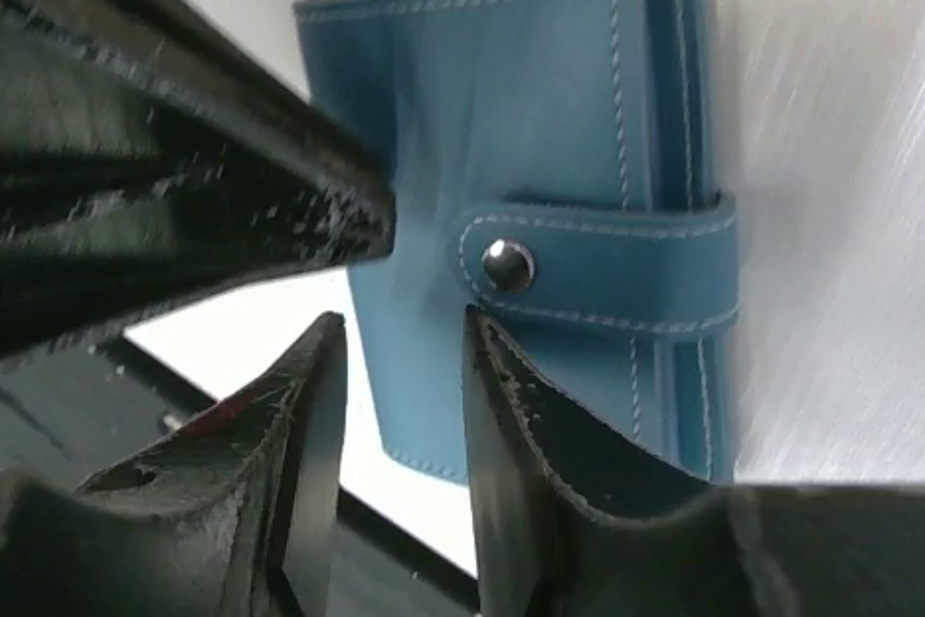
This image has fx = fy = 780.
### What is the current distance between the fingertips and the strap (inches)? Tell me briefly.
About 2 inches.

